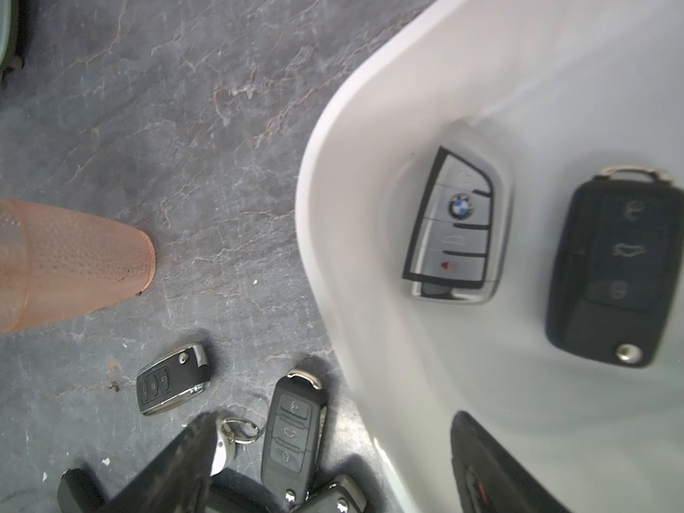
[request] Compute the x-y correction (end-effector frame, no approach) needed to point the gripper at the silver car key at pixel (456, 227). Roughly is fine.
[reply] Jog 5 cm to the right and 4 cm up.
[request] How far forward, along the gripper's axis, is the silver car key at pixel (456, 227) from the tips of the jaws? Roughly is fine.
[reply] 6 cm or so.
[request] if the hand moves 2 cm straight ahead, does it still fall short of the black car key at pixel (616, 264)
[reply] Yes.
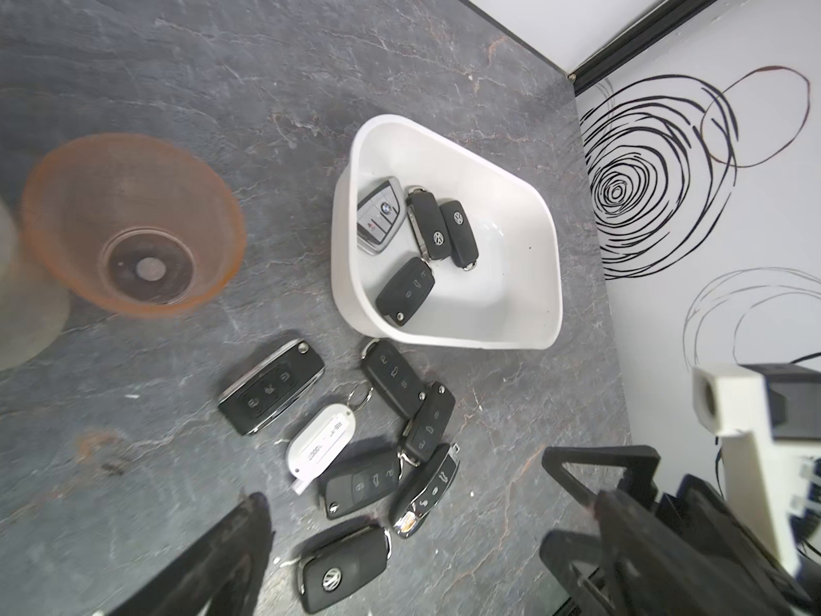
[request] Compute the x-y correction (end-effector frame, no approach) needed to point the gripper at the orange cup at pixel (130, 224). Roughly is fine.
[reply] Jog 18 cm to the left and 4 cm up.
[request] How far forward, along the gripper's axis, is the orange cup at pixel (130, 224) from the tips of the jaws? Roughly is fine.
[reply] 14 cm or so.
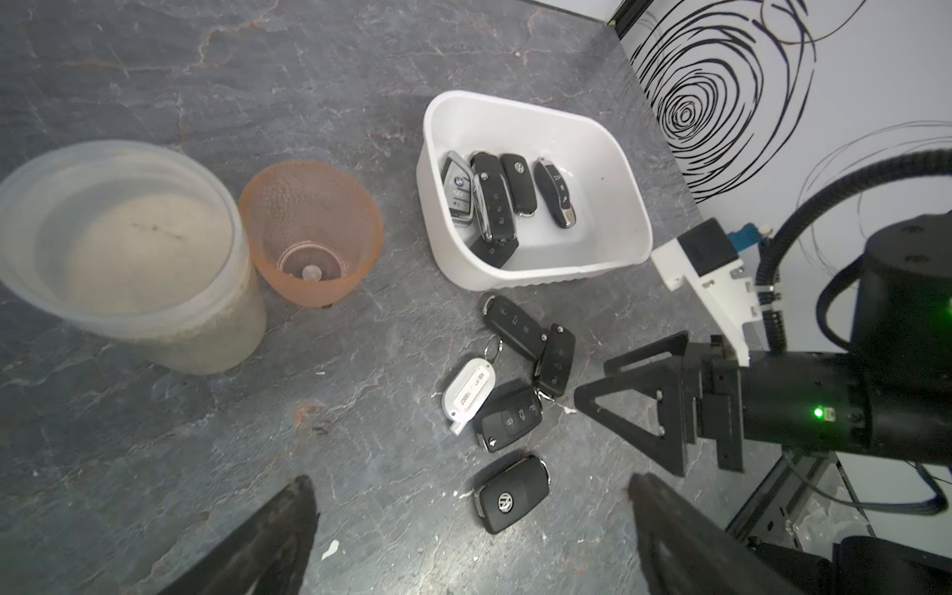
[request] Compute the x-y correction (end-effector frame, no approach) needed to point the gripper at the round badge at pixel (505, 504). Roughly is fine.
[reply] Jog 3 cm to the right and 16 cm down.
[request] How far forward, along the gripper's axis, is the white storage box at pixel (540, 274) from the tips of the jaws? Roughly is fine.
[reply] 19 cm or so.
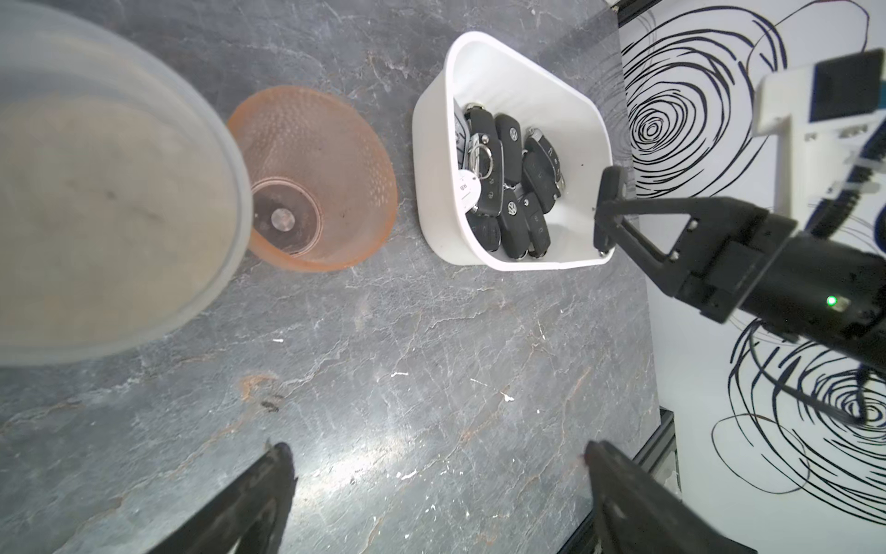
[request] Compute the x-y correction (end-effector frame, no approach) needed to point the gripper at the translucent orange plastic cup at pixel (311, 178). Roughly is fine.
[reply] Jog 8 cm to the left and 5 cm up.
[request] How far forward, along the gripper's axis, is the translucent orange plastic cup at pixel (311, 178) from the tips of the jaws? Roughly is fine.
[reply] 14 cm or so.
